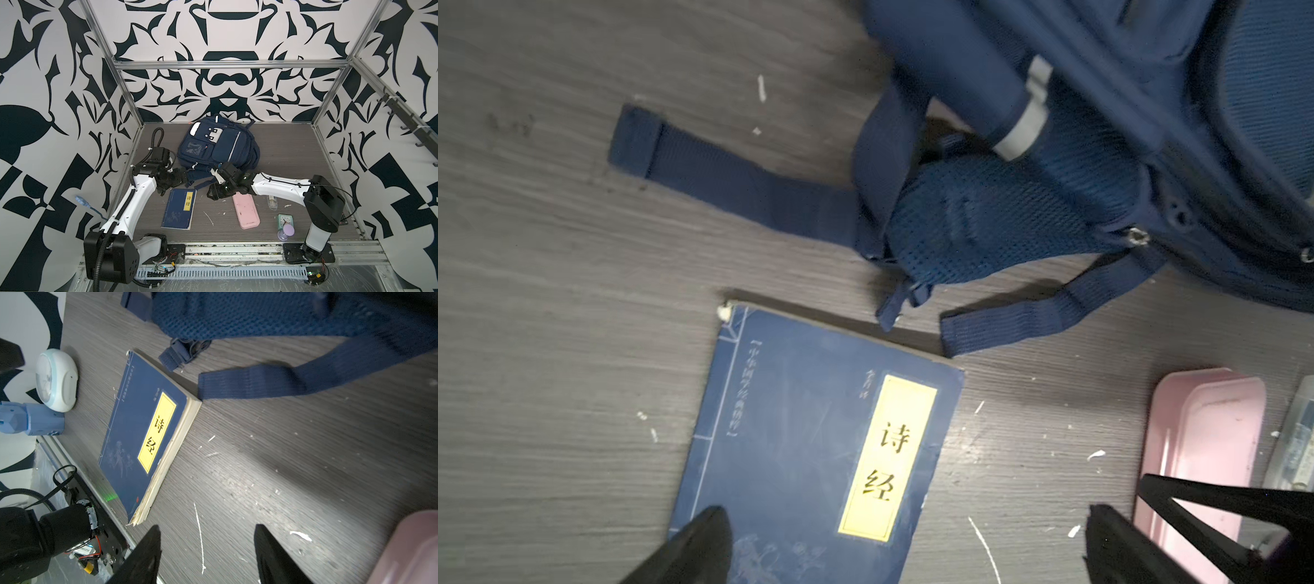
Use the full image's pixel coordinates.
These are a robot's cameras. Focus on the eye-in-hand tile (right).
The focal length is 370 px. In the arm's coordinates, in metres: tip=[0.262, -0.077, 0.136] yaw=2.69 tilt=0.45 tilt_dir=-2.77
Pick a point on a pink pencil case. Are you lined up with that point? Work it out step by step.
Pink pencil case: at (1199, 447)
Spot straight below the gripper: (836, 396)
Error right in the image ≈ 0.253 m
Error up in the image ≈ -0.059 m
Image right, in the arm's axes = (cos(yaw), sin(yaw)) = (cos(2.69), sin(2.69)) = (-0.900, 0.436)
Image up, in the arm's axes = (-sin(yaw), cos(yaw)) = (-0.436, -0.900)
Move = error right × image right + error up × image up = 0.253 × (-0.900, 0.436) + (-0.059) × (-0.436, -0.900) = (-0.202, 0.163) m
New position = tip + move = (0.262, -0.077) + (-0.202, 0.163) = (0.060, 0.086) m
Length of the move = √((-0.202)² + 0.163²) = 0.260 m
Lined up (within 0.02 m)? 0.260 ≥ 0.02, so no
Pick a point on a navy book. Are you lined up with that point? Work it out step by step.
Navy book: at (812, 488)
Spot straight below the gripper: (836, 396)
Error right in the image ≈ -0.013 m
Error up in the image ≈ -0.046 m
Image right, in the arm's axes = (cos(yaw), sin(yaw)) = (cos(2.69), sin(2.69)) = (-0.900, 0.436)
Image up, in the arm's axes = (-sin(yaw), cos(yaw)) = (-0.436, -0.900)
Move = error right × image right + error up × image up = -0.013 × (-0.900, 0.436) + (-0.046) × (-0.436, -0.900) = (0.032, 0.036) m
New position = tip + move = (0.262, -0.077) + (0.032, 0.036) = (0.294, -0.041) m
Length of the move = √(0.032² + 0.036²) = 0.048 m
Lined up (within 0.02 m)? 0.048 ≥ 0.02, so no
